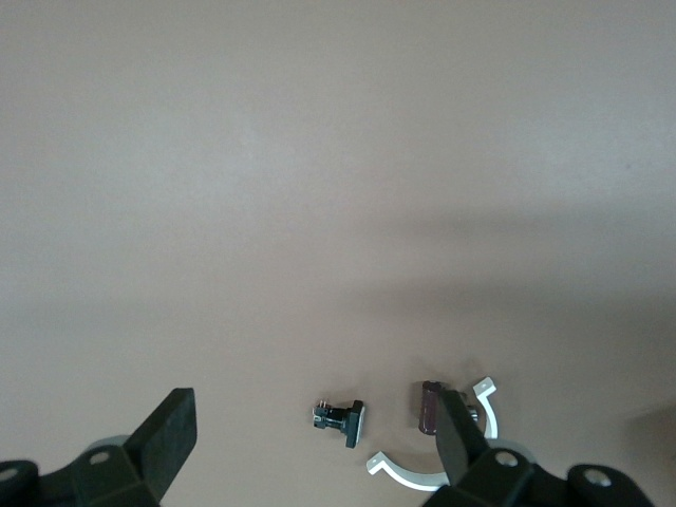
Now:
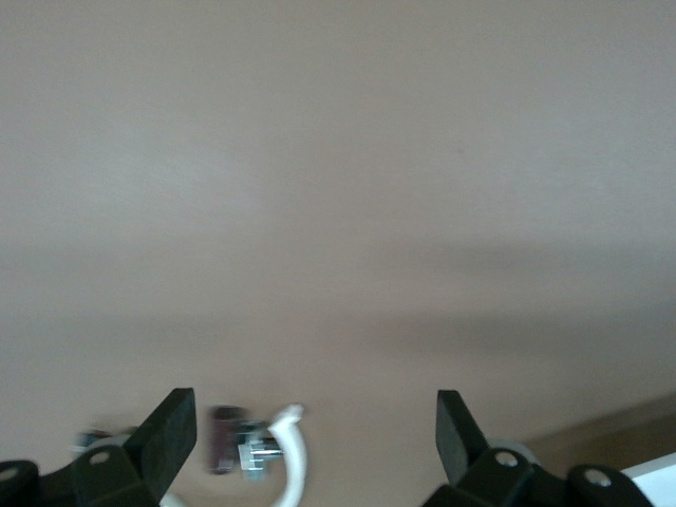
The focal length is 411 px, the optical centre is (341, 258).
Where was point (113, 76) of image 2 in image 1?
[343, 120]
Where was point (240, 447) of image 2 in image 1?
hidden
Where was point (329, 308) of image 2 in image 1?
[516, 300]
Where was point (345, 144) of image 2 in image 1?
[533, 166]
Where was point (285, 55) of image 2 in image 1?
[484, 95]
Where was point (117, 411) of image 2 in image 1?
[342, 388]
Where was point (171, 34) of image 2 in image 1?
[391, 83]
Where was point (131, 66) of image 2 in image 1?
[358, 110]
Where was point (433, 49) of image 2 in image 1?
[608, 83]
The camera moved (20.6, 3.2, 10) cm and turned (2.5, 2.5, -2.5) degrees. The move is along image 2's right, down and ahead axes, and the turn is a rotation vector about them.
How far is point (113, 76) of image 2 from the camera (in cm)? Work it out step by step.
Match in image 1: (343, 120)
Lens distortion: small
With the camera's turn undone = (343, 120) rotated by (-2.5, -2.5, 2.5) degrees = (331, 139)
Disparity in x = 331 - 113 = 218 px
Pixels from centre = 331 - 341 = -10 px
Depth = (focal length * move right - pixels from centre * move ahead) / disparity = (411 * 20.6 - (-10) * 10) / 218 = (8466.6 - (-100)) / 218 = 8566.6 / 218 = 39.3 cm
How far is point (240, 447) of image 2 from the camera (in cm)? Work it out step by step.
Match in image 1: hidden, so can't triangulate
Depth: about 41.2 cm
